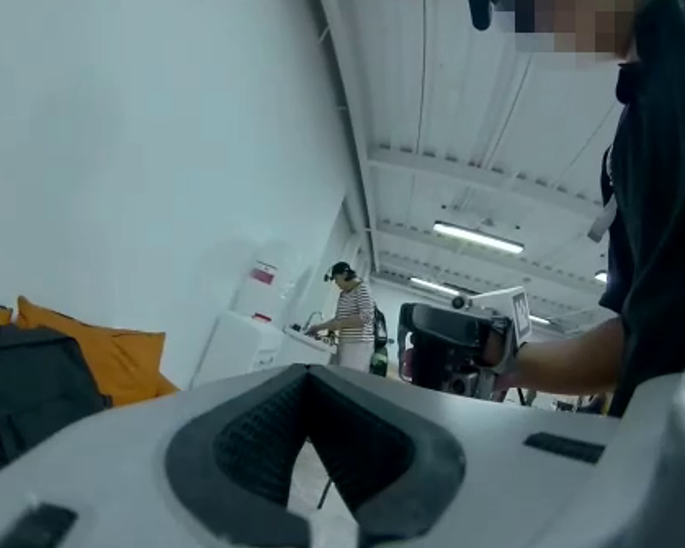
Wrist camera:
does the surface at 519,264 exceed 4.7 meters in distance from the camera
No
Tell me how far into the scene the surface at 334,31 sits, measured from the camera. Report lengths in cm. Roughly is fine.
About 116 centimeters
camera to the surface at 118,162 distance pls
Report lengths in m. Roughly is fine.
About 0.53 meters
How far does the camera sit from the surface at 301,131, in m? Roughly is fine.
About 1.49 meters
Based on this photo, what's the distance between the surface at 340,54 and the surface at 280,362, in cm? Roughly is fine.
About 253 centimeters
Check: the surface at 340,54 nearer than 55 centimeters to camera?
No
